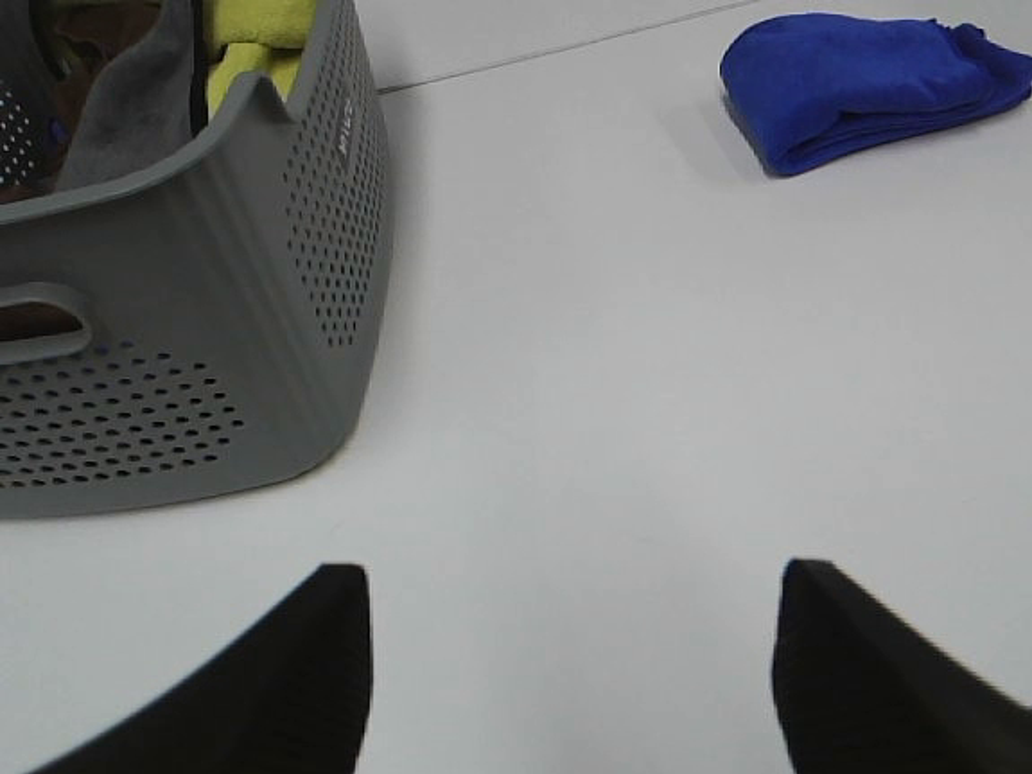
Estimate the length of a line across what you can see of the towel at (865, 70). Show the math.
Physical size ≈ 17.0 cm
Endpoints: (736, 110), (985, 35)
Size in the image = √((985 − 736)² + (110 − 35)²) = 260 px
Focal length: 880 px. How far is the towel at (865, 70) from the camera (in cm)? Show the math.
Depth = focal length × physical size / size in the image = 880 × 17.0 / 260 = 57.5 cm
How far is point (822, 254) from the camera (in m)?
0.527
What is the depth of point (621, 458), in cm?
44.6
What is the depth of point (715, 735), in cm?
35.4
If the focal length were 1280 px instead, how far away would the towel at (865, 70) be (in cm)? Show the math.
Depth = focal length × physical size / size in the image = 1280 × 17.0 / 260 = 83.7 cm
